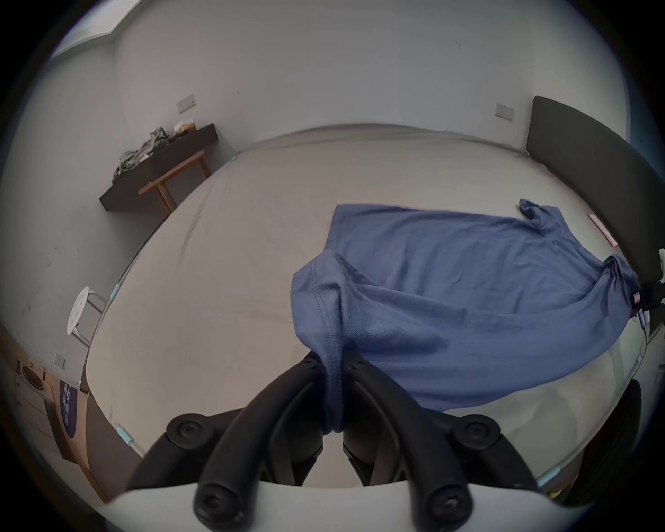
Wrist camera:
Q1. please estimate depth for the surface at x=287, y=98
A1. About 88.7 cm

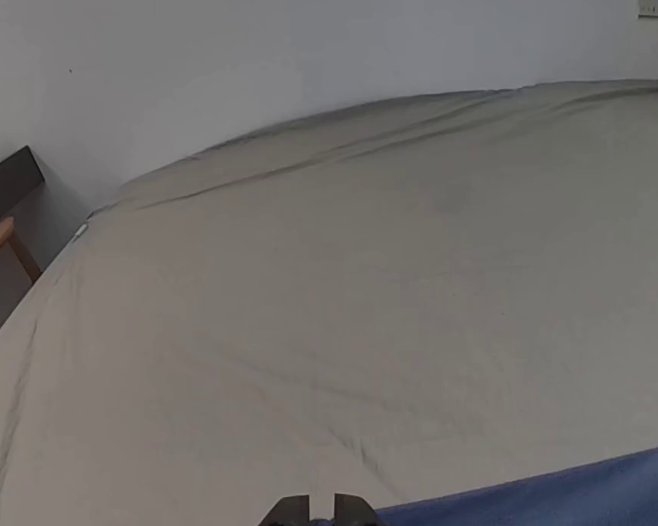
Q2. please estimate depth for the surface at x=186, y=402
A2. About 39.9 cm

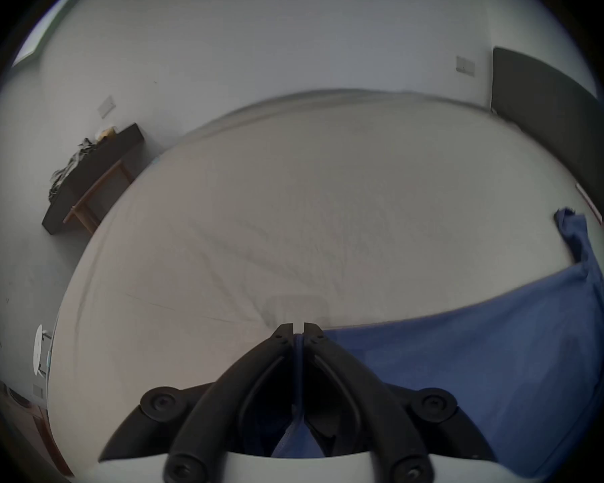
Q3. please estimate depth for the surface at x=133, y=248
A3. About 25.5 cm

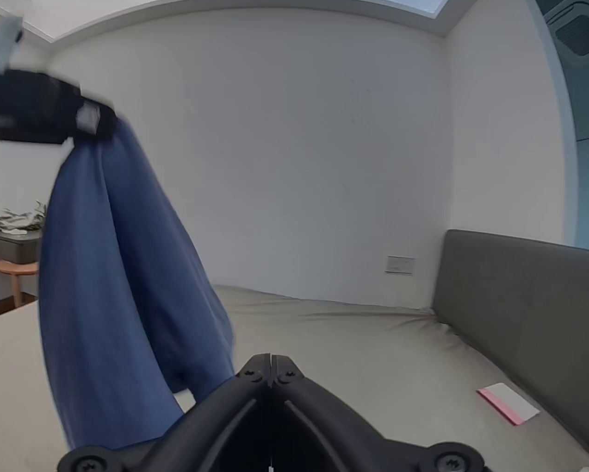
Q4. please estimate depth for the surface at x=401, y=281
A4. About 147.7 cm

